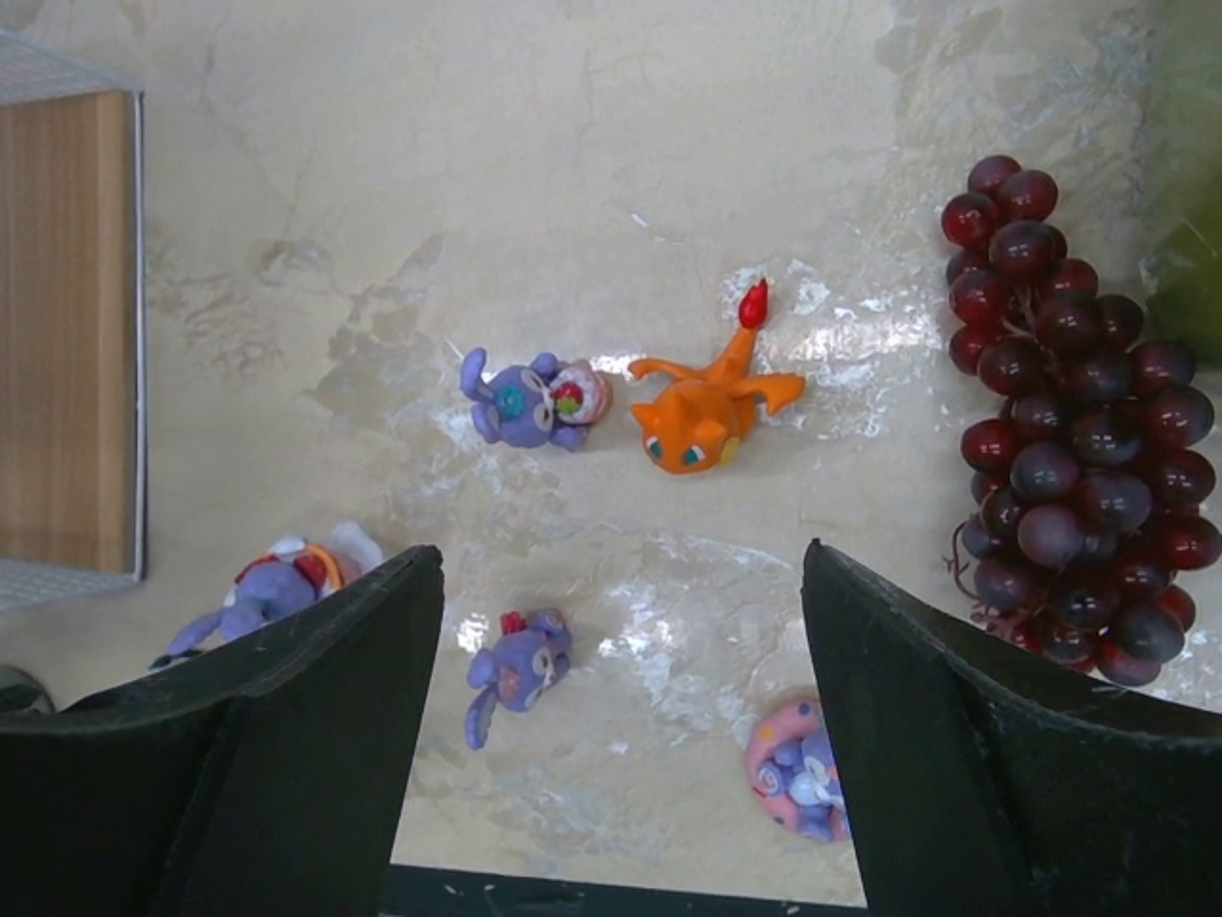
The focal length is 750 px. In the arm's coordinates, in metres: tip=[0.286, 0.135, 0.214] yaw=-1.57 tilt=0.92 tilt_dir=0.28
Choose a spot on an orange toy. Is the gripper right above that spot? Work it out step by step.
Orange toy: pixel (697, 421)
Where the gripper would land: (779, 508)
Gap right in the picture ≈ -0.021 m
Gap up in the picture ≈ 0.036 m
Picture right, in the arm's axes = (cos(yaw), sin(yaw)) = (cos(-1.57), sin(-1.57)) = (0.001, -1.000)
Picture up, in the arm's axes = (-sin(yaw), cos(yaw)) = (1.000, 0.001)
Move = gap right * picture right + gap up * picture up = -0.021 * (0.001, -1.000) + 0.036 * (1.000, 0.001) = (0.036, 0.021) m
New position = tip + move = (0.286, 0.135) + (0.036, 0.021) = (0.322, 0.156) m
Distance to move = sqrt(0.036^2 + 0.021^2) = 0.042 m
Lined up (within 0.02 m)? 0.042 >= 0.02, so no
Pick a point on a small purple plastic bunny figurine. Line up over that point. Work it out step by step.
Small purple plastic bunny figurine: pixel (527, 660)
Where the gripper would land: (779, 508)
Gap right in the picture ≈ -0.103 m
Gap up in the picture ≈ -0.066 m
Picture right, in the arm's axes = (cos(yaw), sin(yaw)) = (cos(-1.57), sin(-1.57)) = (0.001, -1.000)
Picture up, in the arm's axes = (-sin(yaw), cos(yaw)) = (1.000, 0.001)
Move = gap right * picture right + gap up * picture up = -0.103 * (0.001, -1.000) + (-0.066) * (1.000, 0.001) = (-0.066, 0.103) m
New position = tip + move = (0.286, 0.135) + (-0.066, 0.103) = (0.220, 0.238) m
Distance to move = sqrt((-0.066)^2 + 0.103^2) = 0.122 m
Lined up before moving (within 0.02 m)? 0.122 >= 0.02, so no
